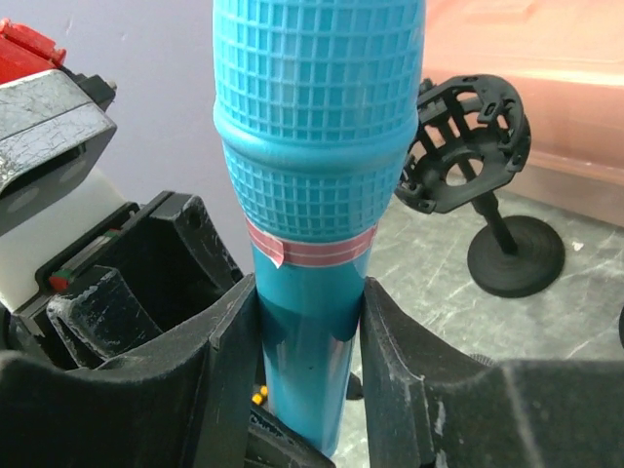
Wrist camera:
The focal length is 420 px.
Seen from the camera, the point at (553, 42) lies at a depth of 372 millimeters.
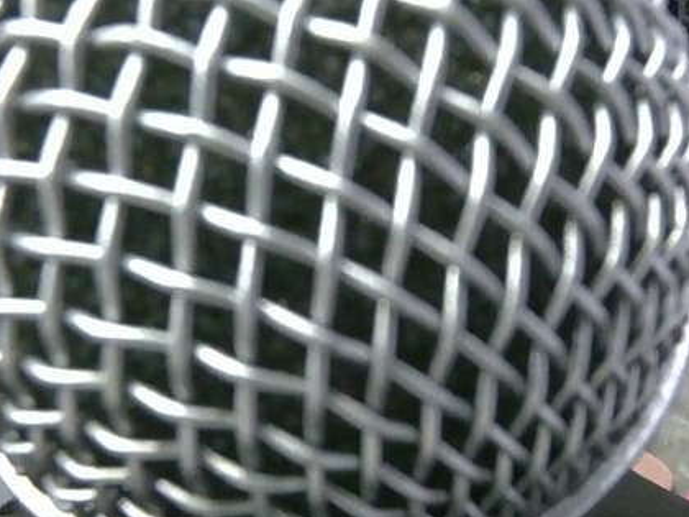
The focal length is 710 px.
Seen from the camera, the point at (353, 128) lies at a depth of 50 millimeters.
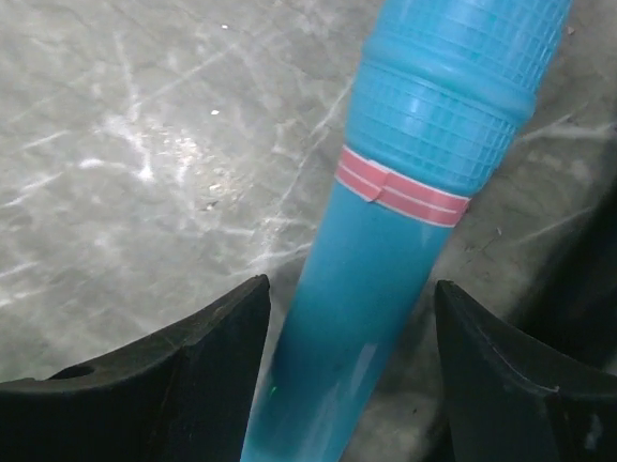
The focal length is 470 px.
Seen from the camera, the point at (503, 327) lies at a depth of 96 millimeters.
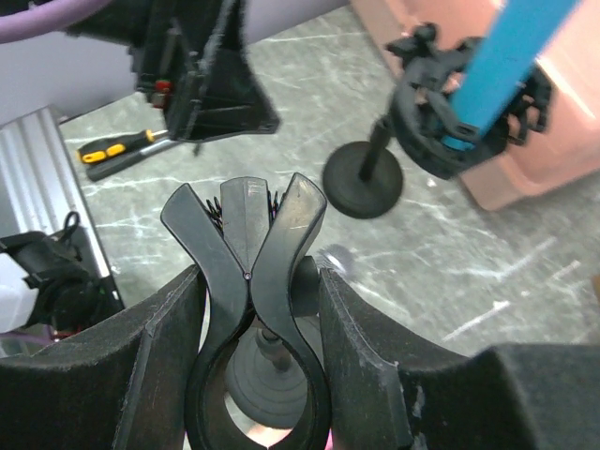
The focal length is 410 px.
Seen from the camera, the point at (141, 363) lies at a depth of 77 millimeters.
